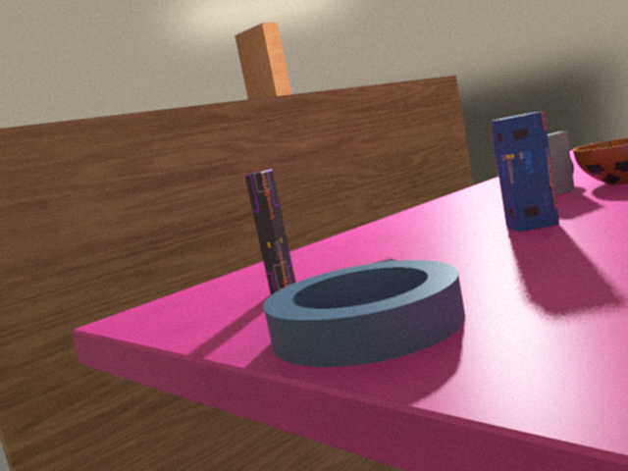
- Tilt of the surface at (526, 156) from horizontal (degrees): 90
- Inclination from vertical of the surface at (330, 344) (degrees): 0
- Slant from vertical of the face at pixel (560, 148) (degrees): 0
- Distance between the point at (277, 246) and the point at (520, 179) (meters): 0.211
